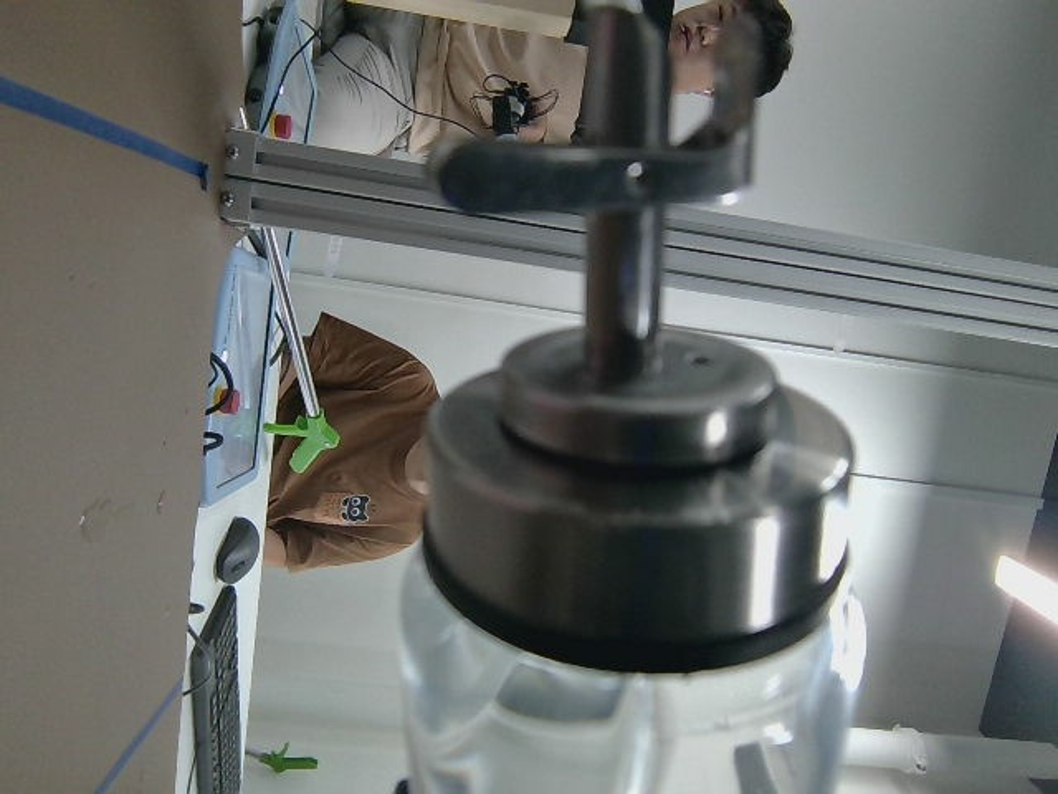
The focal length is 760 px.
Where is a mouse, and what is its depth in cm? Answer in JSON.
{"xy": [237, 554], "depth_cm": 106.4}
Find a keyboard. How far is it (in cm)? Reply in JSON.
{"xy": [215, 660], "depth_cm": 102.7}
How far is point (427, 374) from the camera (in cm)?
168.6
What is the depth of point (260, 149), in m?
0.54
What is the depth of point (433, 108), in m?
1.57
